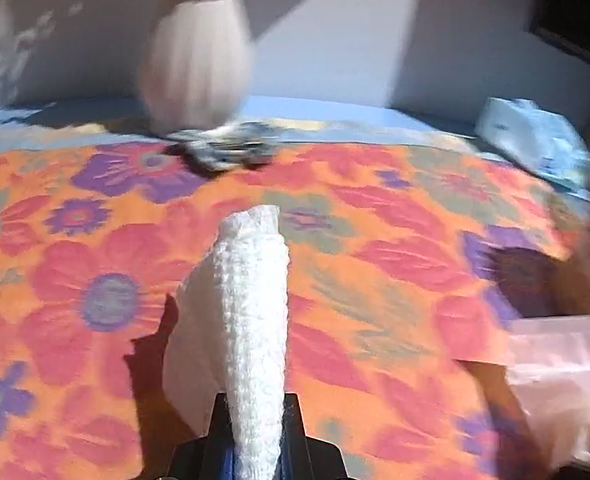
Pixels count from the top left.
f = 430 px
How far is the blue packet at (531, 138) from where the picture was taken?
15.3 in
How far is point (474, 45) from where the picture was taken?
18.4 in
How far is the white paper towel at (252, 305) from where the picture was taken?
4.0 in
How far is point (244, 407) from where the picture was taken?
3.6 in
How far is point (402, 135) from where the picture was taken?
16.3 in
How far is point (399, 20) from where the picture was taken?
17.0 in
